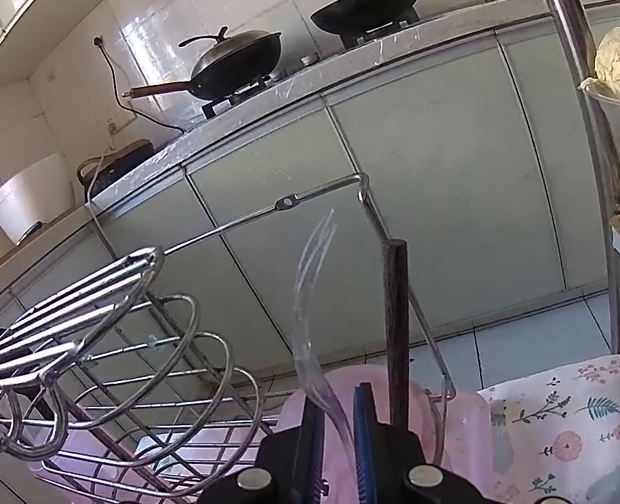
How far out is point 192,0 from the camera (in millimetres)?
1308

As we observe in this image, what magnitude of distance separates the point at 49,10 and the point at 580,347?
200.0 cm

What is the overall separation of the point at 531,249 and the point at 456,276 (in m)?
0.201

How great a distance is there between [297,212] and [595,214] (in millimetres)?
720

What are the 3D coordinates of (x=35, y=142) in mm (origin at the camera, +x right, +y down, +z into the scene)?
(-1253, -528, 1569)

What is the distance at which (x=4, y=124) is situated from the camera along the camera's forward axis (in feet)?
4.646

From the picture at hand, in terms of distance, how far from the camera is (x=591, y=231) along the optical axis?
2.767 feet

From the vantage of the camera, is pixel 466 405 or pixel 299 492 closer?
pixel 299 492

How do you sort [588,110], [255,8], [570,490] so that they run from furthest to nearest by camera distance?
[255,8]
[588,110]
[570,490]

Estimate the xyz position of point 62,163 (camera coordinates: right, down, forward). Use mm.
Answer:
(-857, -324, 1250)

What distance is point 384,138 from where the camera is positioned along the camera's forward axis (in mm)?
872

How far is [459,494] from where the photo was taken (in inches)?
2.60

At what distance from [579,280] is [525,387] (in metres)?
0.832

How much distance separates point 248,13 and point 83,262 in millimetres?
987

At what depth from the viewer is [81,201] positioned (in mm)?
1330

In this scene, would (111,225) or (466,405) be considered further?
(111,225)

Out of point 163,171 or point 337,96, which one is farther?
point 163,171

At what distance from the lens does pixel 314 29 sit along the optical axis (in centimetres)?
128.9

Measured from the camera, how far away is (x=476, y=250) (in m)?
0.943

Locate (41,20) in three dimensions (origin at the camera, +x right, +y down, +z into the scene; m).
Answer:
(-1.022, -0.902, 1.164)

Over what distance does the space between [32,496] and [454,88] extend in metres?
1.285

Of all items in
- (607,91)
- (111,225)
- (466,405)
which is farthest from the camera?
(111,225)

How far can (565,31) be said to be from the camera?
32.3cm
